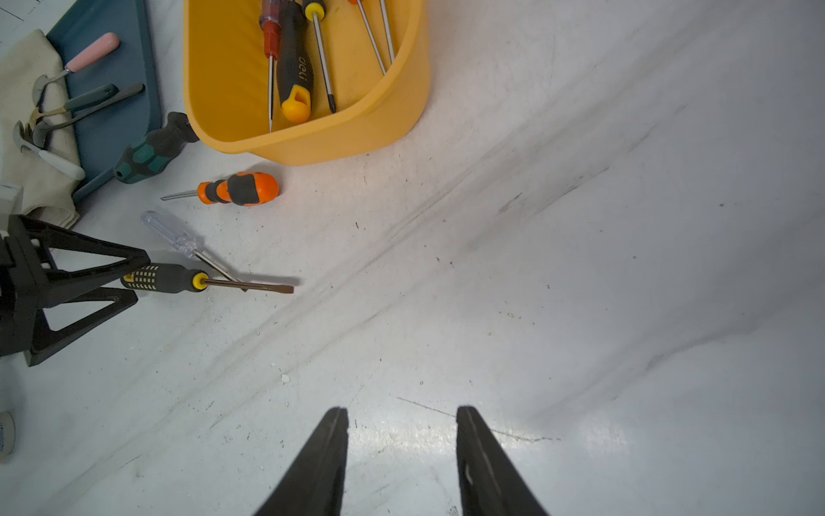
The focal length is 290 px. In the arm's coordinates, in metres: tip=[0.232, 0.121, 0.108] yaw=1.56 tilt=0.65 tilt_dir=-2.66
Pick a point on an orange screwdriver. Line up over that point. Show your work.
Orange screwdriver: at (250, 188)
Where the gripper would land: (454, 358)
Error right in the picture ≈ -0.150 m
Error up in the picture ≈ 0.112 m
Picture right, in the arm's axes = (cos(yaw), sin(yaw)) = (cos(1.56), sin(1.56)) = (0.011, 1.000)
Picture up, in the arm's axes = (-sin(yaw), cos(yaw)) = (-1.000, 0.011)
Move = error right × picture right + error up × picture up = -0.150 × (0.011, 1.000) + 0.112 × (-1.000, 0.011) = (-0.114, -0.149) m
Target = tip + move = (0.232, 0.121) + (-0.114, -0.149) = (0.118, -0.028) m
Distance to move = √((-0.114)² + (-0.149)²) = 0.188 m
Already lined up (within 0.02 m)? 0.188 ≥ 0.02, so no
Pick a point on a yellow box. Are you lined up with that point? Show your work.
Yellow box: at (382, 104)
Where the gripper would land: (454, 358)
Error right in the picture ≈ -0.022 m
Error up in the picture ≈ 0.127 m
Picture right, in the arm's axes = (cos(yaw), sin(yaw)) = (cos(1.56), sin(1.56)) = (0.011, 1.000)
Picture up, in the arm's axes = (-sin(yaw), cos(yaw)) = (-1.000, 0.011)
Move = error right × picture right + error up × picture up = -0.022 × (0.011, 1.000) + 0.127 × (-1.000, 0.011) = (-0.127, -0.021) m
Target = tip + move = (0.232, 0.121) + (-0.127, -0.021) = (0.105, 0.100) m
Distance to move = √((-0.127)² + (-0.021)²) = 0.129 m
Lined up (within 0.02 m)? 0.129 ≥ 0.02, so no
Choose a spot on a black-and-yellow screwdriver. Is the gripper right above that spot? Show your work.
Black-and-yellow screwdriver: at (167, 278)
Where the gripper would land: (454, 358)
Error right in the picture ≈ -0.248 m
Error up in the picture ≈ 0.049 m
Picture right, in the arm's axes = (cos(yaw), sin(yaw)) = (cos(1.56), sin(1.56)) = (0.011, 1.000)
Picture up, in the arm's axes = (-sin(yaw), cos(yaw)) = (-1.000, 0.011)
Move = error right × picture right + error up × picture up = -0.248 × (0.011, 1.000) + 0.049 × (-1.000, 0.011) = (-0.052, -0.247) m
Target = tip + move = (0.232, 0.121) + (-0.052, -0.247) = (0.180, -0.126) m
Distance to move = √((-0.052)² + (-0.247)²) = 0.252 m
Lined up (within 0.02 m)? 0.252 ≥ 0.02, so no
